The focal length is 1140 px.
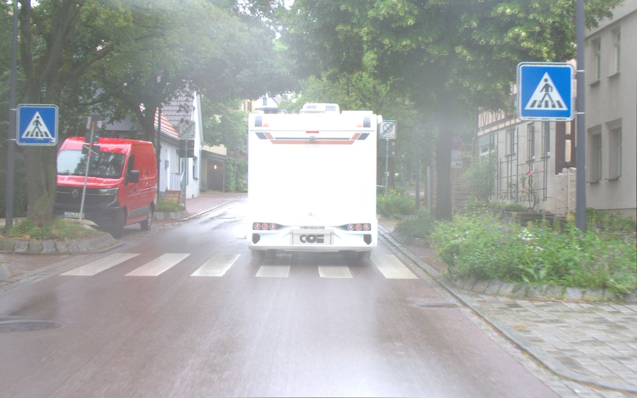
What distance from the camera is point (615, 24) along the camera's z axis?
29172mm

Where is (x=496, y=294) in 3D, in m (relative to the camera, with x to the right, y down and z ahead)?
(2.37, 1.30, 14.99)

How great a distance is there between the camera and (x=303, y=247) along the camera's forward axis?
18894 millimetres

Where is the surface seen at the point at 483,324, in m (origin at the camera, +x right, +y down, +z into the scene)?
(1.82, 1.40, 12.32)

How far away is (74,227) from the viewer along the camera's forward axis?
926 inches

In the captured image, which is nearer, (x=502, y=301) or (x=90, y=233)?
(x=502, y=301)

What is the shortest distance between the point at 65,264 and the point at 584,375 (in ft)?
39.7

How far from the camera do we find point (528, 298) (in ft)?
47.5

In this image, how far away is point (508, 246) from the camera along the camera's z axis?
14847 millimetres

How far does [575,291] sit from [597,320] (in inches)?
59.9

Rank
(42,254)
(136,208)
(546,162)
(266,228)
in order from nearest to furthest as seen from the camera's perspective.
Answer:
(266,228), (42,254), (136,208), (546,162)

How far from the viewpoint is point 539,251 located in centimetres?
1525

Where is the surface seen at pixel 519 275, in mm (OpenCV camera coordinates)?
(2674, 1048, 14978)

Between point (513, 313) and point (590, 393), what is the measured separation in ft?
15.7

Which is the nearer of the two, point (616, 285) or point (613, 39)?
point (616, 285)

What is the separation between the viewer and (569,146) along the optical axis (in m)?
34.3

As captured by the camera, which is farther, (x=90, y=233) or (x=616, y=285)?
(x=90, y=233)

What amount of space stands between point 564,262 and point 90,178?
50.3 ft

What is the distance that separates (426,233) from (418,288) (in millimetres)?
9384

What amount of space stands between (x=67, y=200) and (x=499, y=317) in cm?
1459

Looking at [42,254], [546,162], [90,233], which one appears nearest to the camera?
[42,254]

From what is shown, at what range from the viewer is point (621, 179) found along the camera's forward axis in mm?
28529

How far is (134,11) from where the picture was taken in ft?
72.1
